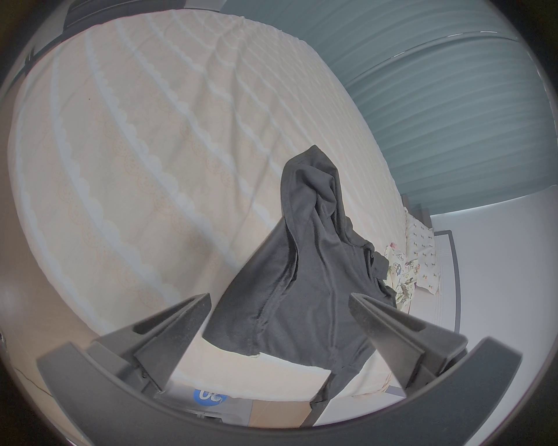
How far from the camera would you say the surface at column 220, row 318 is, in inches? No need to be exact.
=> Approx. 6 inches
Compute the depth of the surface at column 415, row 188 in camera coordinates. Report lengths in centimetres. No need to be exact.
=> Approx. 128 centimetres
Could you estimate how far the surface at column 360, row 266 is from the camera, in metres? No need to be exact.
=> Approx. 0.37 metres
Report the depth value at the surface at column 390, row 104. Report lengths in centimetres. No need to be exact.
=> Approx. 89 centimetres
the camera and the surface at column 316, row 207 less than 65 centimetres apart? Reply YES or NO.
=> YES
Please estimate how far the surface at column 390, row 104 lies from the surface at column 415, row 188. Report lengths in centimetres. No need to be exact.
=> Approx. 92 centimetres
